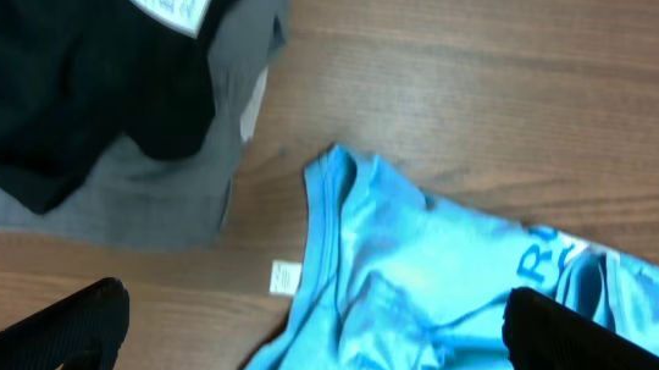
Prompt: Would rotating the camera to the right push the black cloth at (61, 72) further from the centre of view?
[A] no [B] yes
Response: B

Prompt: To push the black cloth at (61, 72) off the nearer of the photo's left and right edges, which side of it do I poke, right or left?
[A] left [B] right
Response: B

